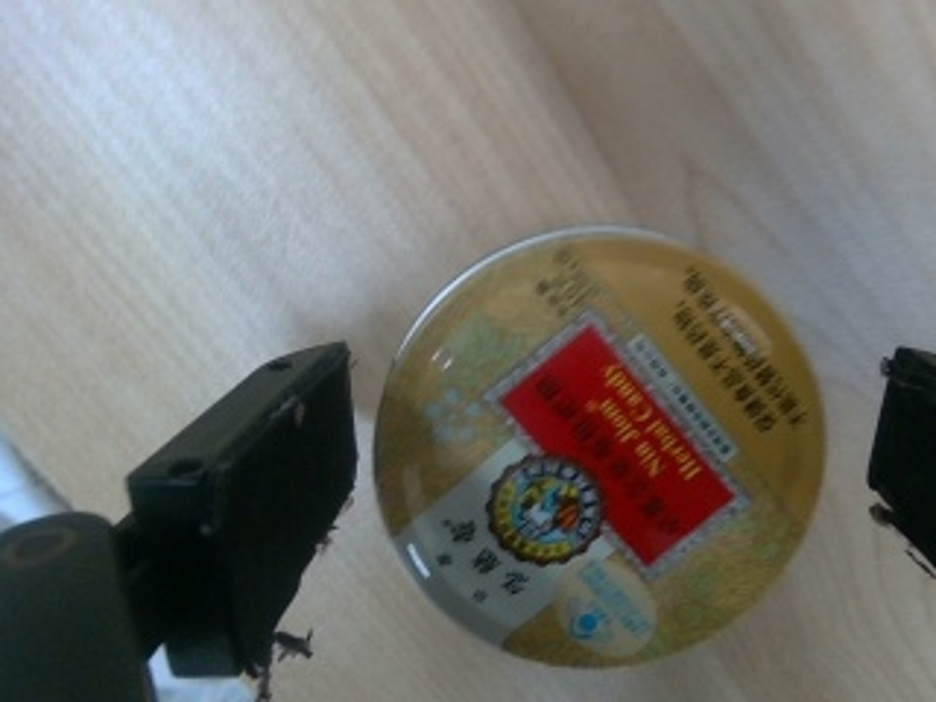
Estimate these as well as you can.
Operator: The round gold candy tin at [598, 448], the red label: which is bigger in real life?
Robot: the round gold candy tin
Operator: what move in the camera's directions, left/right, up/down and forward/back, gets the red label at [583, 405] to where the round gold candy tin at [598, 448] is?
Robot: right 0.2 cm, down 0.7 cm, forward 0.2 cm
